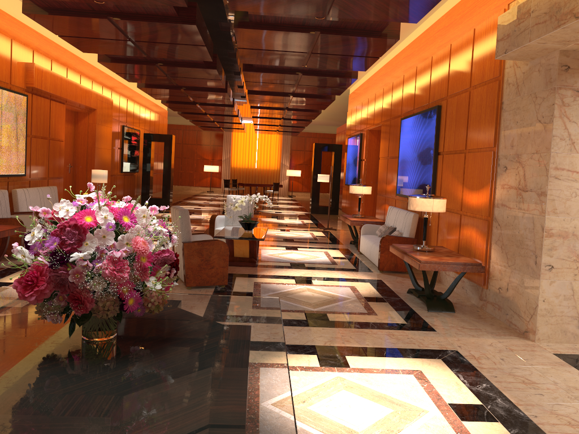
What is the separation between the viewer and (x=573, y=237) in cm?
469

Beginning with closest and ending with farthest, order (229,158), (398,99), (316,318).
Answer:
1. (316,318)
2. (398,99)
3. (229,158)

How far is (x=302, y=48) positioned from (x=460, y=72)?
7.36ft

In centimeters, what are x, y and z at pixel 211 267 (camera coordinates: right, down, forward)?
(-95, 86, 607)

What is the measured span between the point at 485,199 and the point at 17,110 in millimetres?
7642

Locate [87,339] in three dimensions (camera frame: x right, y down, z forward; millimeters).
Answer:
(-843, 596, 2089)

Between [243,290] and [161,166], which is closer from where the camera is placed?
[243,290]

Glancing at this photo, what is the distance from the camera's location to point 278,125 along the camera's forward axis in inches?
822

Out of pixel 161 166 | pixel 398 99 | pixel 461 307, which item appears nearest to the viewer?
pixel 461 307

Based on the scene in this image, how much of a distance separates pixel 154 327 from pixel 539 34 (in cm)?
393

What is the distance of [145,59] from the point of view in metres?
9.19

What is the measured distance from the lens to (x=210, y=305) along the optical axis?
2.72 meters

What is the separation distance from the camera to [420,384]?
143 inches

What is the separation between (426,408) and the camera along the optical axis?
10.7 feet

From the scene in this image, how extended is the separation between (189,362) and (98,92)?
1184cm

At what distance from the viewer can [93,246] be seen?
6.18 feet

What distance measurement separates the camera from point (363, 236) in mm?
9139

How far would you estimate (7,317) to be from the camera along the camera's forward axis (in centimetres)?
233

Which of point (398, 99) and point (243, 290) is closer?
point (243, 290)

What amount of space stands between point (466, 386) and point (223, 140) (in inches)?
1021

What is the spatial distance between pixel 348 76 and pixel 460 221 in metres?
4.02

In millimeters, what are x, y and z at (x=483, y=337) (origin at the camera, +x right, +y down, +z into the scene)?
(1868, 1348, 4818)

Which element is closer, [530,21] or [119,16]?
[530,21]
